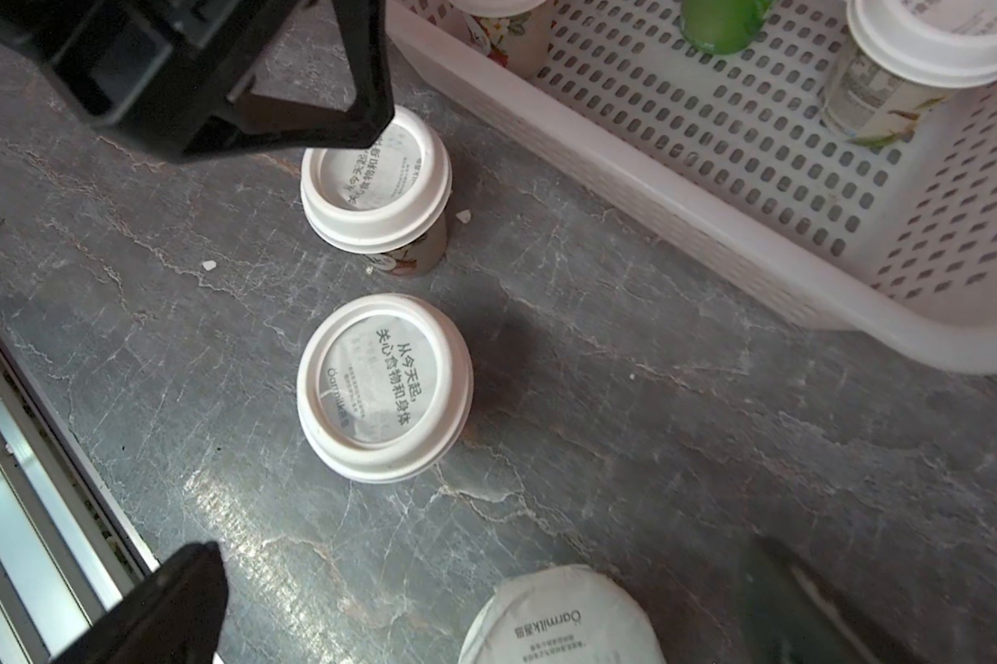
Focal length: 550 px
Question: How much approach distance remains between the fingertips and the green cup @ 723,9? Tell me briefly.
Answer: Roughly 269 millimetres ahead of the tips.

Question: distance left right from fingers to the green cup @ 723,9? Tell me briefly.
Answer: Approximately 136 millimetres right.

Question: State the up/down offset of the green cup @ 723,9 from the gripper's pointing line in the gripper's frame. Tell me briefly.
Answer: 69 millimetres up in the wrist view.

